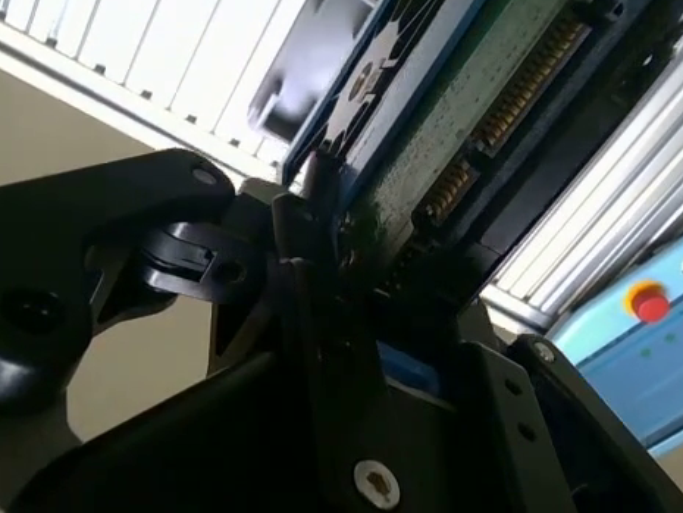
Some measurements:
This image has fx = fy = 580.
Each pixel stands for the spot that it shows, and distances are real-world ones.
range the spot at pixel column 342, row 394 to the spot at pixel column 481, row 185 ... 46 millimeters.
the spot at pixel column 316, row 443 distance from lens ... 69 millimeters.
the spot at pixel column 420, row 362 → the spot at pixel column 316, row 443 length ... 48 millimeters.
the spot at pixel column 342, row 394 depth estimate ... 79 millimeters.
est. distance the spot at pixel column 210, row 50 to the spot at pixel column 663, row 116 ... 374 millimeters.
the spot at pixel column 481, row 185 camera depth ... 103 millimeters.
distance from camera to the spot at pixel column 663, row 116 ... 476 millimeters.
the spot at pixel column 174, row 329 or the spot at pixel column 210, row 50 farther away ... The spot at pixel column 174, row 329.
